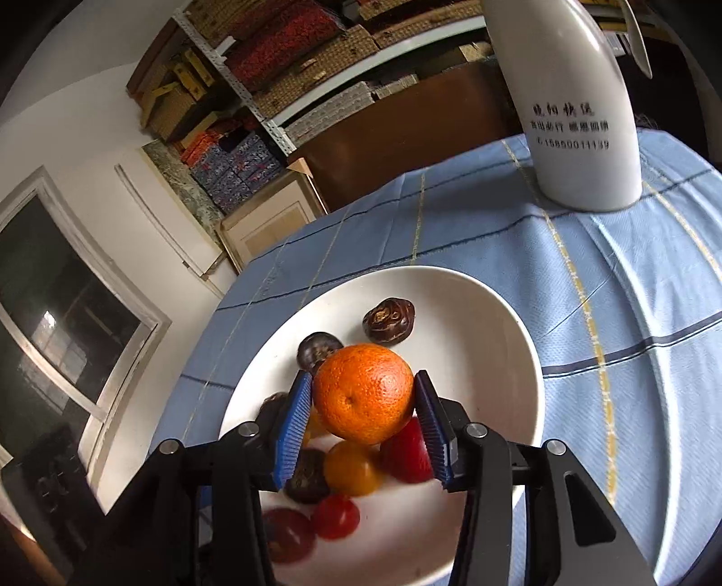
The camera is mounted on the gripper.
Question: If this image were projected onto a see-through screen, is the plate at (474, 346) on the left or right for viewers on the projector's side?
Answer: right

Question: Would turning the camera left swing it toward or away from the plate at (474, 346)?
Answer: away from

